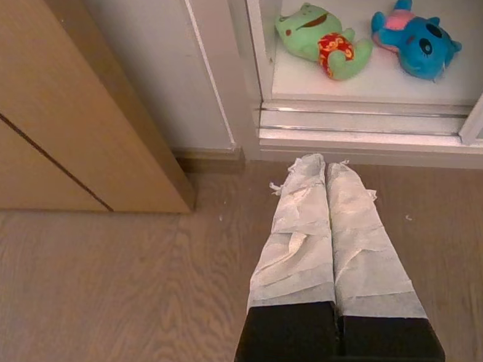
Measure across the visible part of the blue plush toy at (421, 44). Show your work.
Real span ≈ 15.3 cm
Edge pixels: (390, 13), (445, 69)
Span in pixels = √((445 - 390)² + (69 - 13)²) = 78 px
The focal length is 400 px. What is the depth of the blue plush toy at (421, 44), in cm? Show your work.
Distance = focal length × real span / span in pixels = 400 × 15.3 / 78 = 78.5 cm
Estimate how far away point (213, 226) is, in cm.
76.6
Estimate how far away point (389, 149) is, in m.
0.764
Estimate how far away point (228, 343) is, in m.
0.675
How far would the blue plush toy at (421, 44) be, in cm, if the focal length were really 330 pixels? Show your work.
Distance = focal length × real span / span in pixels = 330 × 15.3 / 78 = 64.7 cm
